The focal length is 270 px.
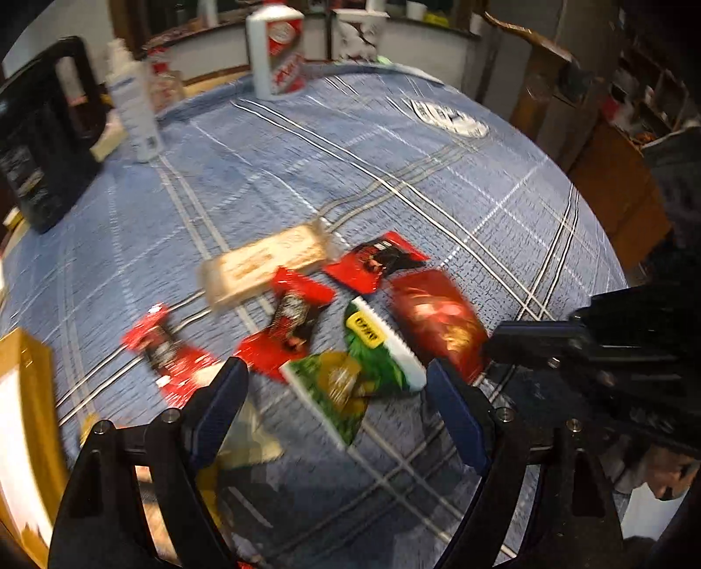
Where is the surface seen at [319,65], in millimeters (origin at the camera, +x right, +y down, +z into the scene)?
(-30, -374, 341)

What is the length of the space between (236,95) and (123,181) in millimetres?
217

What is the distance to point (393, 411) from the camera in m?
0.134

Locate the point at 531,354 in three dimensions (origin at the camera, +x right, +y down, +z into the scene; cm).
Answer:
(9.1, 3.2, 10.0)

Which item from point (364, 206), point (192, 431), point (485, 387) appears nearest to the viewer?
point (192, 431)

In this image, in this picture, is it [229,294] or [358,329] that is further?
[229,294]

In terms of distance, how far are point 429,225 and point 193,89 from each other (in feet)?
2.123

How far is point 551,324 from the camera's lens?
9.8 cm

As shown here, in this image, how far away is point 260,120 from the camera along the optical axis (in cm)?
28.6

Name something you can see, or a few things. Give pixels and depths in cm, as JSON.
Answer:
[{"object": "green packet", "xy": [359, 372], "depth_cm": 12.4}]

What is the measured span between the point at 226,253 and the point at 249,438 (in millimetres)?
118

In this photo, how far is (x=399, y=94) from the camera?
34.6cm

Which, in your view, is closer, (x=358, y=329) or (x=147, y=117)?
(x=358, y=329)

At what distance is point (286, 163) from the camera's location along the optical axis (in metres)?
0.237

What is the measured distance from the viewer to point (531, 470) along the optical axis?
109 mm

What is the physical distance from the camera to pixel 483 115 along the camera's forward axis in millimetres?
380

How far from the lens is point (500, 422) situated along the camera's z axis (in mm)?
65

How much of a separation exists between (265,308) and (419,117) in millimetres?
327
